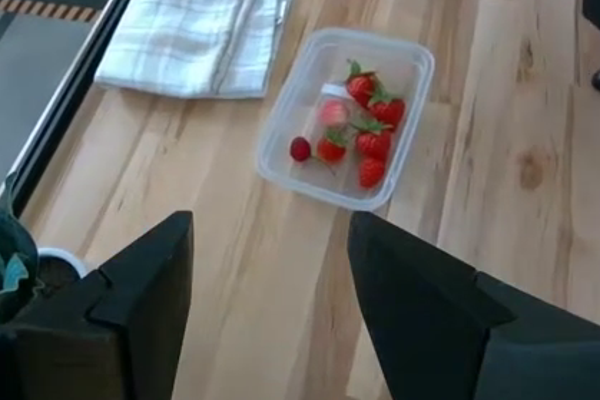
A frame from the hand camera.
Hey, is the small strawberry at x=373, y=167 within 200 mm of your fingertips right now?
no
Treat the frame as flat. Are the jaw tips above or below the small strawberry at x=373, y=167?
below
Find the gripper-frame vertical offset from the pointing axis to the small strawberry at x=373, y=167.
down 98 mm
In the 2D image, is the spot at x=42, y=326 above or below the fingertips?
below
